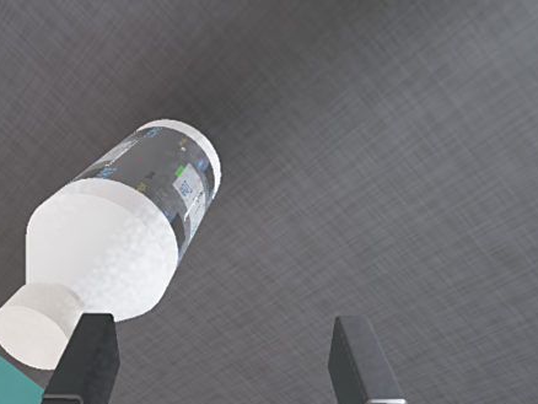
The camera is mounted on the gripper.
the bottle offset from gripper (L/R)	left 4.6 cm
the spot at x=218, y=161 side-to-side offset from the fingertips	left 0.5 cm
tool-frame up/down offset to the bottle	up 0.7 cm
